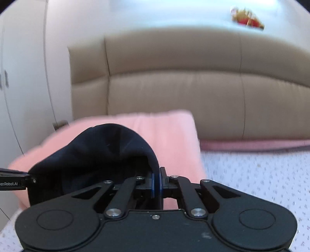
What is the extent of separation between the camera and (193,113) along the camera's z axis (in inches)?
23.16

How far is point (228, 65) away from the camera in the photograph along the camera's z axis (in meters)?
0.530

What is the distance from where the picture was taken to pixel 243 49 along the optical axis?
0.486 metres

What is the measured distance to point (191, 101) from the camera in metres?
0.576

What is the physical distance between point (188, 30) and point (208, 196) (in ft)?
2.175

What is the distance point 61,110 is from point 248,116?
1.367 m

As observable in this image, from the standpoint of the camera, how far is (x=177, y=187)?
0.093m

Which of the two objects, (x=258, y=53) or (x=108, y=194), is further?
(x=258, y=53)

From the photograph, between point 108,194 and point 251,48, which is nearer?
point 108,194

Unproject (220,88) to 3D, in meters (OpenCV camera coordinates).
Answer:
(0.262, -0.191, 0.537)

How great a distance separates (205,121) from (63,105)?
1135 mm

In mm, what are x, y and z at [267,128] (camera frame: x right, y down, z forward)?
(534, -28, 552)

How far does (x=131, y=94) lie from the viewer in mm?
624

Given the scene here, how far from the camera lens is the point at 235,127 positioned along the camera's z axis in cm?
57.3

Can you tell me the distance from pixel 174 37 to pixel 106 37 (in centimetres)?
34.5

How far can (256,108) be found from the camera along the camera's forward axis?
1.742 feet
